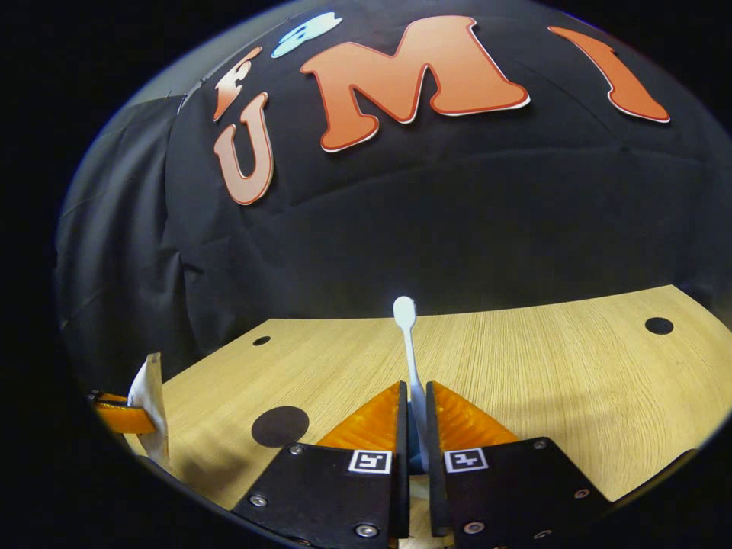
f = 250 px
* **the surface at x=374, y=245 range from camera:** 45.3cm
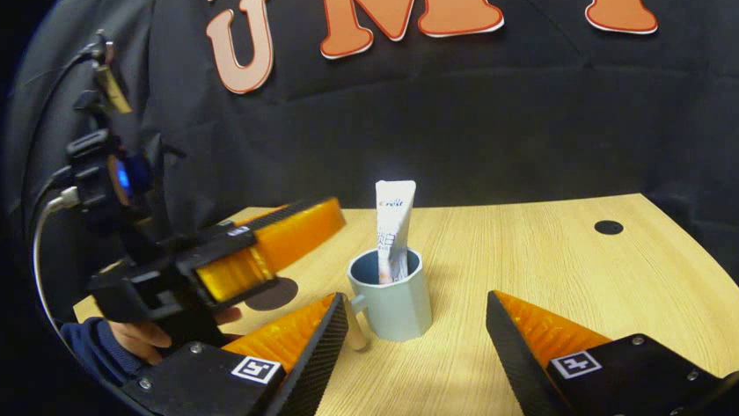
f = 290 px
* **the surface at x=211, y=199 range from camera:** 84.3cm
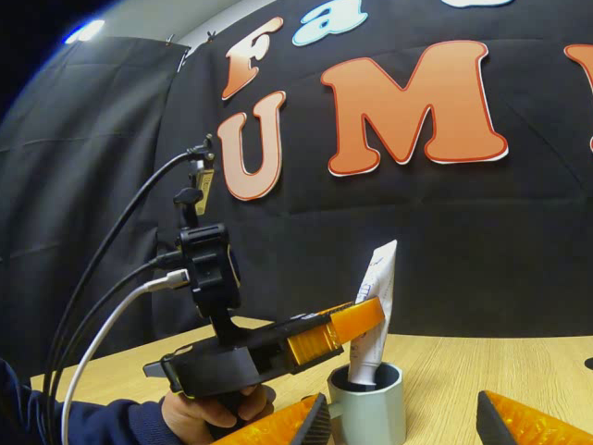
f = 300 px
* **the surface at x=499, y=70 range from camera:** 37.6cm
